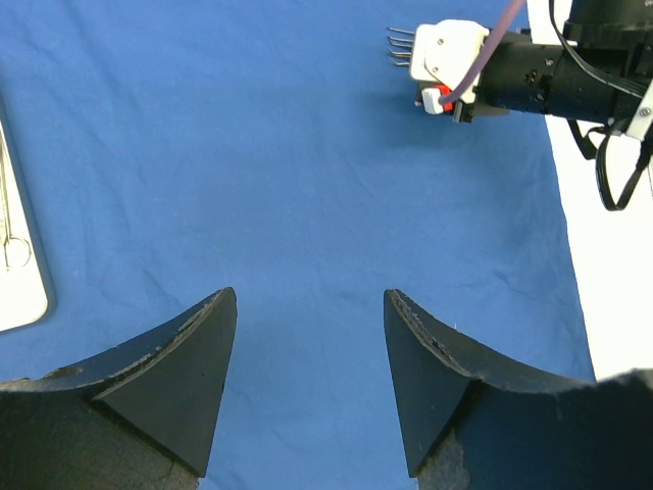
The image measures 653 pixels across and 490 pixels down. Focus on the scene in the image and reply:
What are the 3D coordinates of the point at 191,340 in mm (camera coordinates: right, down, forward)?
(-33, 23, 99)

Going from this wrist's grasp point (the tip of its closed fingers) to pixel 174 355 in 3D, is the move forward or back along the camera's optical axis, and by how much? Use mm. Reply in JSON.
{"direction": "back", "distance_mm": 60}

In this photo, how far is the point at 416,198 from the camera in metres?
0.444

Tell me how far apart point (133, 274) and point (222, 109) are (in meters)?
0.167

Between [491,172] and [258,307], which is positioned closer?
[258,307]

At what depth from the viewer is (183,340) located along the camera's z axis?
9.5cm

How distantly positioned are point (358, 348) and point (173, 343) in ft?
1.058

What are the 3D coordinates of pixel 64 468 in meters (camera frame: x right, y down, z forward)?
(-0.037, 0.031, 0.057)

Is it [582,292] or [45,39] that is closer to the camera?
[45,39]

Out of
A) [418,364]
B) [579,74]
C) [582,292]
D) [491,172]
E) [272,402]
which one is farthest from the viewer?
[582,292]

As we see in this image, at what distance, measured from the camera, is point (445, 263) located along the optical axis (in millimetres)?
449

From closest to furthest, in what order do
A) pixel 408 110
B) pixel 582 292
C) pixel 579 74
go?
pixel 579 74 → pixel 408 110 → pixel 582 292

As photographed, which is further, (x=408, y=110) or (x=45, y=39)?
(x=408, y=110)

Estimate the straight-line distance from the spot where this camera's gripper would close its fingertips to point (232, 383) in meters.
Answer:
0.233

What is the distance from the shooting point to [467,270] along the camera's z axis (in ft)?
1.509

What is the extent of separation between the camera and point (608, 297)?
55.5cm

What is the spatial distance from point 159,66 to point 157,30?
0.114 ft

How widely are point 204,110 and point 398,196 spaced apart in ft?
0.701

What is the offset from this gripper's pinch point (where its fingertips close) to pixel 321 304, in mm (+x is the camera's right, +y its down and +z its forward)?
(3, 36, 238)

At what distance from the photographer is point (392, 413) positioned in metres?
0.404

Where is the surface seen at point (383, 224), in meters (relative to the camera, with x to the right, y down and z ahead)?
(0.062, -0.027, 0.424)

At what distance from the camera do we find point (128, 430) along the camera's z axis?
0.069 metres

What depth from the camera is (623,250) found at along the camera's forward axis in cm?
57.9

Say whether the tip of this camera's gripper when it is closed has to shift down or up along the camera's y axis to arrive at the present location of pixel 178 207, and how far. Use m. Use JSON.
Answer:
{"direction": "up", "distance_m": 0.053}

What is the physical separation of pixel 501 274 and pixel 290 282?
0.264m

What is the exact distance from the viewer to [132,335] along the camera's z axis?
0.320 metres

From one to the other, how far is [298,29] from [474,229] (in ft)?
0.964
